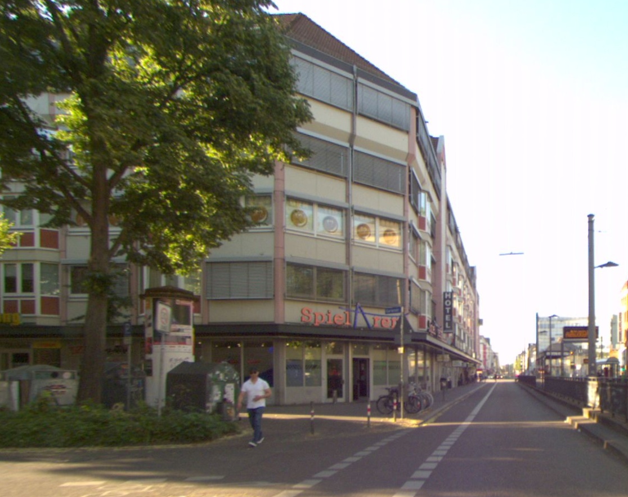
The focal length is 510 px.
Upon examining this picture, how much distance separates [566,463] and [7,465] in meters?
9.99

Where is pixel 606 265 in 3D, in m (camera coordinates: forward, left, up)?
(14.82, -9.09, -0.19)

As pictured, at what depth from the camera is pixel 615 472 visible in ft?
21.0

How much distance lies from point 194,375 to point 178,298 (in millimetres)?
3324

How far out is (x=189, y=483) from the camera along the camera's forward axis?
822 centimetres

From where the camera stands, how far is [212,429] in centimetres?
1234

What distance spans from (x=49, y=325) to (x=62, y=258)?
10.1 ft

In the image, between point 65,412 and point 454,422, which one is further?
point 454,422

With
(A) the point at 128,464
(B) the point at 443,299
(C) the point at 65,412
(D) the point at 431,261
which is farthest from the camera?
(B) the point at 443,299

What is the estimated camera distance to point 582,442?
9402 mm

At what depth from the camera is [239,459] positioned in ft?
33.8

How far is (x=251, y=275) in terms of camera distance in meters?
25.0

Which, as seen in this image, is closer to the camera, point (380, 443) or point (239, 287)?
point (380, 443)

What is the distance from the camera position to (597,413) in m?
11.9

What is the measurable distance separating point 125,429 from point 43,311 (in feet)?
57.8

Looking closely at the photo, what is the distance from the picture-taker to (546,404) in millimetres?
21144

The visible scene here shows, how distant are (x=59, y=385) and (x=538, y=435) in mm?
12424

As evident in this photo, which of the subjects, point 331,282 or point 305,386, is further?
point 331,282

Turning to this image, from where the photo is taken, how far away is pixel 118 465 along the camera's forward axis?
33.1 ft

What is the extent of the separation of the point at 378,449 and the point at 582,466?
15.3 ft

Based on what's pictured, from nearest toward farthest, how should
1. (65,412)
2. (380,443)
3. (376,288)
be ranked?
(380,443), (65,412), (376,288)

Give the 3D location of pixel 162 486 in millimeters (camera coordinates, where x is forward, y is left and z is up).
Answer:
(8102, 2206, -3504)

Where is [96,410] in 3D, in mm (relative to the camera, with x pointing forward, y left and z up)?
(13715, 4907, -3892)
